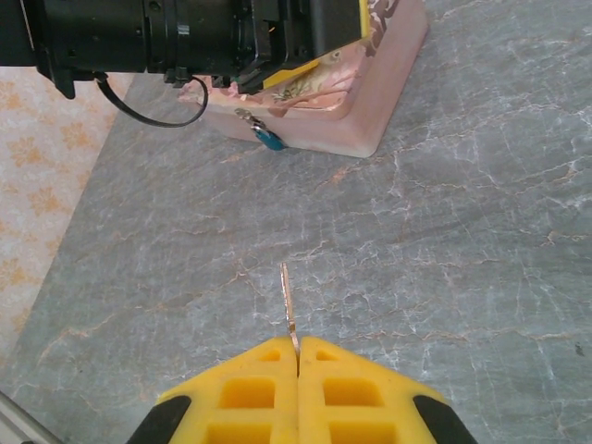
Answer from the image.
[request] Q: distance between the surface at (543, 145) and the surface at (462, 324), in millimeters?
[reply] 155 millimeters
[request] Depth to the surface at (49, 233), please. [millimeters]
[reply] 686 millimeters
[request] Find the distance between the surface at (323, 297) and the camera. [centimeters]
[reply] 33.4 centimeters
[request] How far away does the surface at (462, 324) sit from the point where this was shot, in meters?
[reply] 0.266 meters
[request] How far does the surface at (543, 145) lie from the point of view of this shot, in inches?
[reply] 11.1 inches
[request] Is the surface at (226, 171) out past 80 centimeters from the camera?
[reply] No
